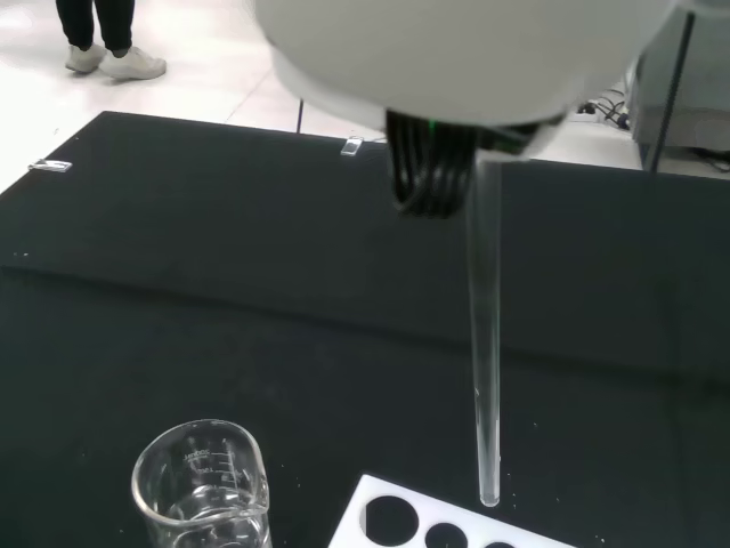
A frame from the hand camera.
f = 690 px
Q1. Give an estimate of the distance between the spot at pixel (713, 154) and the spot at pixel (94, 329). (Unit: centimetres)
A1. 214.4

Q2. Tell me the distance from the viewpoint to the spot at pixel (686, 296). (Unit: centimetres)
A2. 63.4

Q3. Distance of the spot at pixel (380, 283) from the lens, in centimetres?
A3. 64.7

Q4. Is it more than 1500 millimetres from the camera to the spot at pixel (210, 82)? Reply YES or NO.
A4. YES

